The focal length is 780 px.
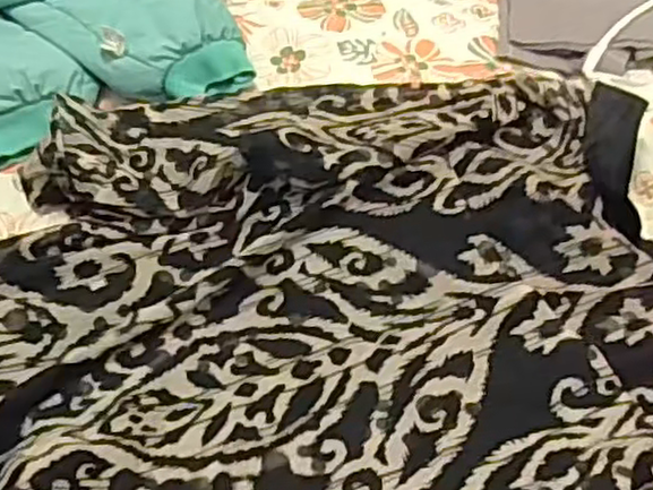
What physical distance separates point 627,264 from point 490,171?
0.125m

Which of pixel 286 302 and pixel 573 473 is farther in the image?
pixel 286 302

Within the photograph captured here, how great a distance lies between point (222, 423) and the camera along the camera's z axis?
51.7 cm

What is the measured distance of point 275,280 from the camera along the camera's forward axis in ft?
1.973

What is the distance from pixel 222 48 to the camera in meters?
0.697

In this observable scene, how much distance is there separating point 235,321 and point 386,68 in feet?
0.987

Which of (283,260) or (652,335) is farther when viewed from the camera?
(283,260)

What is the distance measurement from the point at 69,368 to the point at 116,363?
0.107 feet

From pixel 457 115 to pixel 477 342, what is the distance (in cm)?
20.2

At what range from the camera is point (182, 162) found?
62.4 centimetres

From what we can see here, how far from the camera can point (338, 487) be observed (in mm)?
482

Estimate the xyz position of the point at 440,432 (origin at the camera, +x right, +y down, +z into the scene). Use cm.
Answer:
(7.1, 11.5, 50.7)

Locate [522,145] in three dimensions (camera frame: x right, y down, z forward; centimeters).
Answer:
(17.1, -8.8, 68.2)

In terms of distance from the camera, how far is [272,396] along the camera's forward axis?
53.2 centimetres

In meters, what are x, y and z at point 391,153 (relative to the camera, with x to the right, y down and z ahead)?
(0.052, -0.076, 0.633)

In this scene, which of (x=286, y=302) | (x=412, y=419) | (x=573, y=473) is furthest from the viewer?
(x=286, y=302)

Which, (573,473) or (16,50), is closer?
(573,473)

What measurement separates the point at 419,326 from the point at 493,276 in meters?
0.073

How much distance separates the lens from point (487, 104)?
0.666 metres

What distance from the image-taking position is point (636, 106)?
0.647m

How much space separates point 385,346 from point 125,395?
0.178m

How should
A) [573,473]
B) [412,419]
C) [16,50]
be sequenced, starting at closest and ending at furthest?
1. [573,473]
2. [412,419]
3. [16,50]

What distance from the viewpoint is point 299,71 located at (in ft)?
2.416
